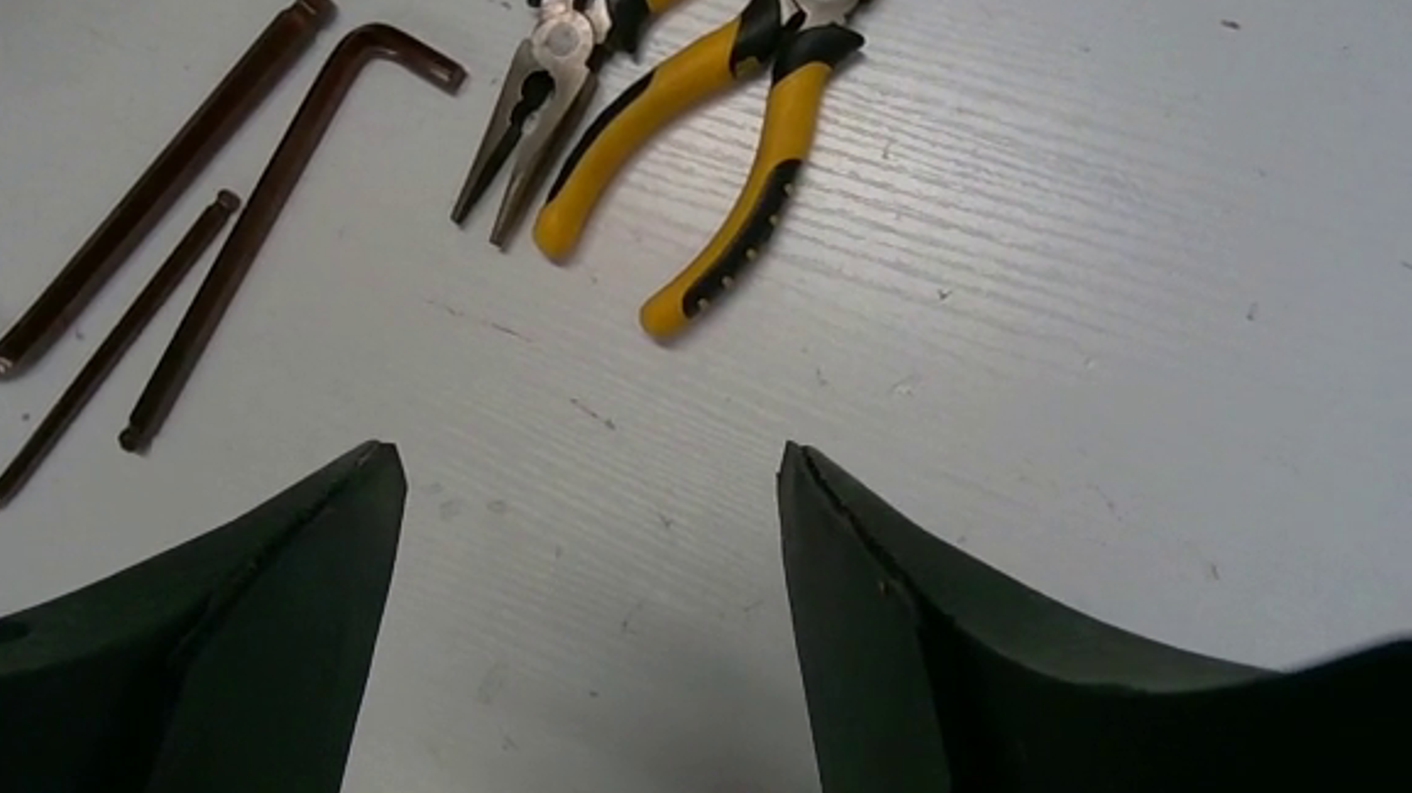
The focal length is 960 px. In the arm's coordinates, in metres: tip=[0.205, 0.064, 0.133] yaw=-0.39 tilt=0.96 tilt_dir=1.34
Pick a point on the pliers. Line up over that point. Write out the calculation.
Pliers: pixel (593, 15)
Spot straight below the gripper: (704, 443)
Offset right in the image: about -0.030 m
Offset up in the image: about 0.122 m
Image right, in the arm's axes = (cos(yaw), sin(yaw)) = (cos(-0.39), sin(-0.39)) = (0.925, -0.380)
Image up, in the arm's axes = (-sin(yaw), cos(yaw)) = (0.380, 0.925)
Move = offset right * image right + offset up * image up = -0.030 * (0.925, -0.380) + 0.122 * (0.380, 0.925) = (0.019, 0.124) m
Target = tip + move = (0.205, 0.064) + (0.019, 0.124) = (0.224, 0.188) m
Distance to move = sqrt(0.019^2 + 0.124^2) = 0.125 m
Lined up already (within 0.02 m)? 0.125 >= 0.02, so no
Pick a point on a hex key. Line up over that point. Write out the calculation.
Hex key: pixel (282, 40)
Spot straight below the gripper: (704, 443)
Offset right in the image: about -0.130 m
Offset up in the image: about 0.123 m
Image right, in the arm's axes = (cos(yaw), sin(yaw)) = (cos(-0.39), sin(-0.39)) = (0.925, -0.380)
Image up, in the arm's axes = (-sin(yaw), cos(yaw)) = (0.380, 0.925)
Move = offset right * image right + offset up * image up = -0.130 * (0.925, -0.380) + 0.123 * (0.380, 0.925) = (-0.074, 0.163) m
Target = tip + move = (0.205, 0.064) + (-0.074, 0.163) = (0.131, 0.227) m
Distance to move = sqrt((-0.074)^2 + 0.163^2) = 0.179 m
Lined up already (within 0.02 m)? 0.179 >= 0.02, so no
